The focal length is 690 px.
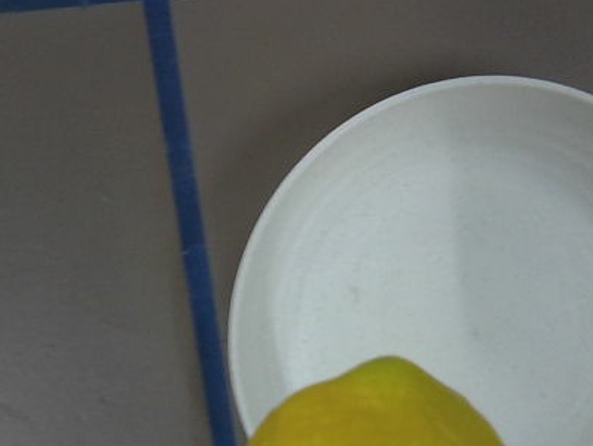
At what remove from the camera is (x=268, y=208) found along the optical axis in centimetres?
25.1

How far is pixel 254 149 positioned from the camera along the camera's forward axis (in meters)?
0.28

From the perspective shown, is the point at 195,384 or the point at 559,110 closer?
the point at 559,110

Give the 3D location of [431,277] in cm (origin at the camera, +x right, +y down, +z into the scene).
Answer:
(5.5, 2.2, 27.8)

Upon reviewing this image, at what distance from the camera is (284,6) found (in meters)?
0.27

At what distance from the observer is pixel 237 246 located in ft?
0.91

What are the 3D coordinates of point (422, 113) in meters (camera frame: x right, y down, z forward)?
(0.047, -0.041, 0.260)

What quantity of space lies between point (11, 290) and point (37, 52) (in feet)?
0.31

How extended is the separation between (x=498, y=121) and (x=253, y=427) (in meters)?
0.15

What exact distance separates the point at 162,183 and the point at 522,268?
0.15 m

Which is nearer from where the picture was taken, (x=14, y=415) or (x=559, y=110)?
(x=559, y=110)

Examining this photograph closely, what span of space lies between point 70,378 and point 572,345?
206 mm

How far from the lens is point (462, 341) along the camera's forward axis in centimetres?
28.0

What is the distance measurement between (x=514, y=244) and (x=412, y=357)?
62 millimetres

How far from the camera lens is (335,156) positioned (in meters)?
0.26

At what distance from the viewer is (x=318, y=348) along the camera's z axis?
0.28 meters

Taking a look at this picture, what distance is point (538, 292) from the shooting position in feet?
0.92

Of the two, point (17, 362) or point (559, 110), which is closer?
point (559, 110)

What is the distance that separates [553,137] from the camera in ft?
0.87

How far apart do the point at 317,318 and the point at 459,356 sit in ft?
0.20

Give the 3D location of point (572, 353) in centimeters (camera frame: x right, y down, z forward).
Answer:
(11.5, 5.4, 28.1)
